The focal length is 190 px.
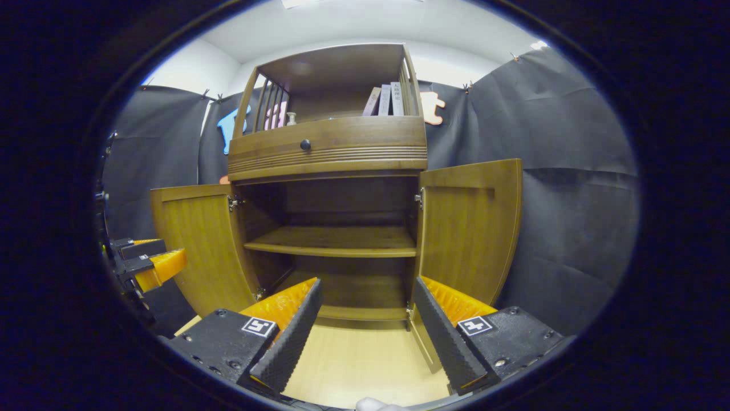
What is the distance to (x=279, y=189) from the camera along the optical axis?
0.713 meters

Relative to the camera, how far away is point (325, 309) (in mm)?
533

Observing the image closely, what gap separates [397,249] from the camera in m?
0.452

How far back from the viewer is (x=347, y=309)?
539 millimetres

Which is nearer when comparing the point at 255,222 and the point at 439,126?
the point at 255,222

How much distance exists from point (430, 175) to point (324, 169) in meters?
0.219

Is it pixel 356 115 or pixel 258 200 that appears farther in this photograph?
pixel 356 115

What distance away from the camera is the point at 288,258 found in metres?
0.780

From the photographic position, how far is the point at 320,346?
418 mm

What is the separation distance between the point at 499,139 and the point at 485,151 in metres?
0.138

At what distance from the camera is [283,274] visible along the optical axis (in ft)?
2.318

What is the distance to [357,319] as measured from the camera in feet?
1.611

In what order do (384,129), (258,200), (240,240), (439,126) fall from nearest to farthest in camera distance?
(384,129), (240,240), (258,200), (439,126)

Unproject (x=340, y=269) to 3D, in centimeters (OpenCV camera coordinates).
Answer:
(-12.1, 31.7, 81.9)

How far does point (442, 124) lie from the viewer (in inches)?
32.87

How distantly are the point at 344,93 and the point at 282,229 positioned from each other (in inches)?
28.44

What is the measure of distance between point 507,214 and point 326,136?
0.374 metres

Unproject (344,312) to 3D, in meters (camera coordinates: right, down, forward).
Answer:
(-0.074, 0.390, 0.522)

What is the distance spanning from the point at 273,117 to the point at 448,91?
1012mm

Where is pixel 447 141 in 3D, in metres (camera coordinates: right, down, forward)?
(0.442, -0.424, 0.852)

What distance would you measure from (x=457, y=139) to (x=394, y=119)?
0.701m

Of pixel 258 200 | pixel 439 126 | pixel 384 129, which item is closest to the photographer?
pixel 384 129

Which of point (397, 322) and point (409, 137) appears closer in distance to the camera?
point (409, 137)
